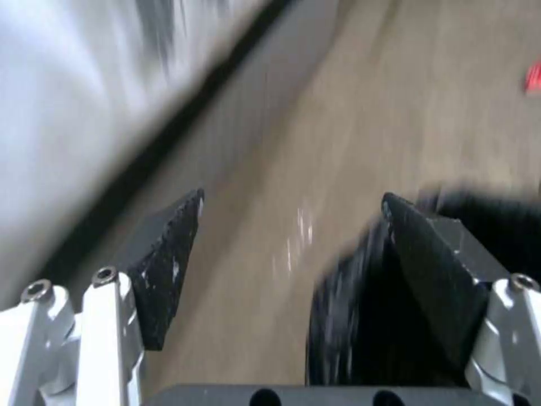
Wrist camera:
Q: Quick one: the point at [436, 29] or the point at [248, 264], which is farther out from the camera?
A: The point at [436, 29]
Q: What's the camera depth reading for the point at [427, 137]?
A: 66.1 centimeters
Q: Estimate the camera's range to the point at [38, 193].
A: 18.9 centimeters
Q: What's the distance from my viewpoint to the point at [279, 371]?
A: 41.1 centimeters
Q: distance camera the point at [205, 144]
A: 48.5 centimeters
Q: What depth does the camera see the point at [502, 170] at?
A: 60.2 centimeters
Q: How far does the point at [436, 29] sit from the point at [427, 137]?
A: 45.4 centimeters
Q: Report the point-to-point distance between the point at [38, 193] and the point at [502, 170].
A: 78.9 centimeters
